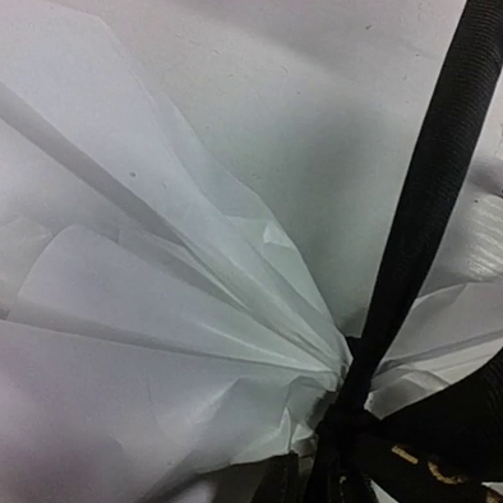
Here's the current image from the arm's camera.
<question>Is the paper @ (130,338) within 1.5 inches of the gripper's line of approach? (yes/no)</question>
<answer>No.</answer>
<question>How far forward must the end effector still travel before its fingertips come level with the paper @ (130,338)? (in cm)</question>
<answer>5.4 centimetres.</answer>
